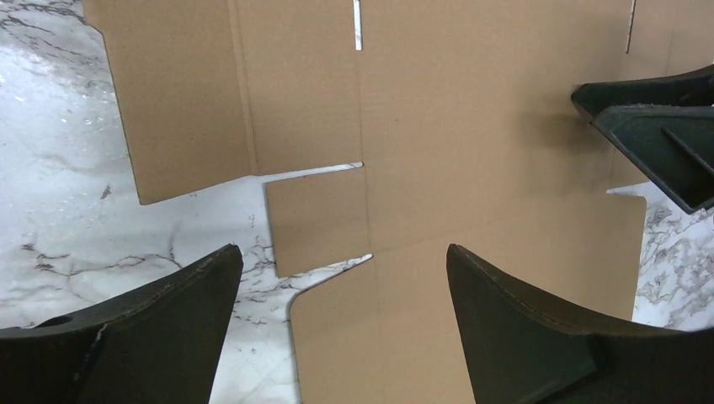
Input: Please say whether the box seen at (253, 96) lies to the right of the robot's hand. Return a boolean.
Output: False
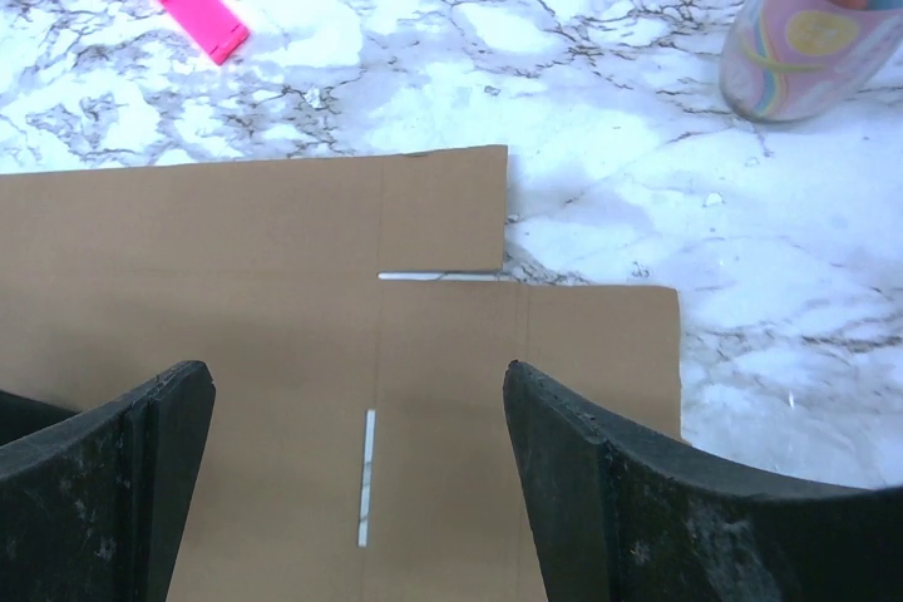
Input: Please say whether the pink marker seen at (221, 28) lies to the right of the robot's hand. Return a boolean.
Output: False
